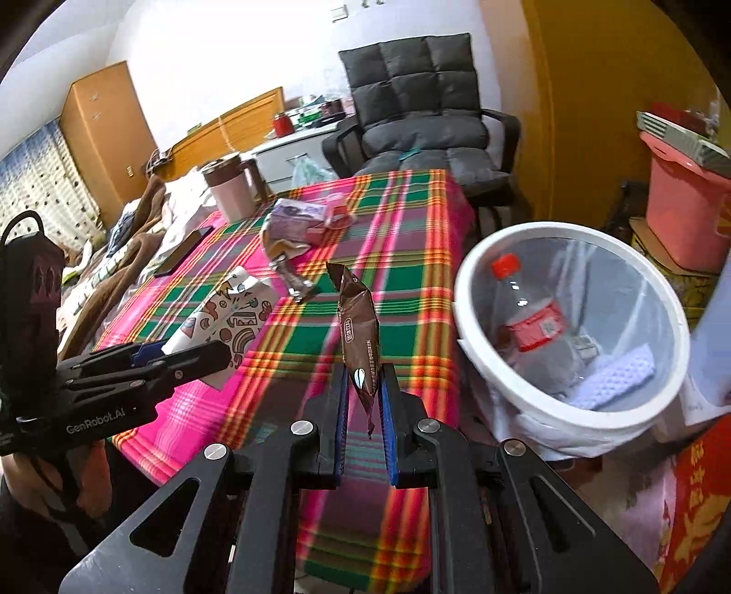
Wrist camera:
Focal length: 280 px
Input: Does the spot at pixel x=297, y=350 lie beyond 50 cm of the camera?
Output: No.
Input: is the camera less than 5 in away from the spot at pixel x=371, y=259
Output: No.
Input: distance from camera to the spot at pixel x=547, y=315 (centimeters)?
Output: About 21.4 cm.
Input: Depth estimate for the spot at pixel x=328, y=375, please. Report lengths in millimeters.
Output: About 206 mm.
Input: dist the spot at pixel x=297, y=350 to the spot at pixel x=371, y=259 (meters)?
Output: About 0.127 m.
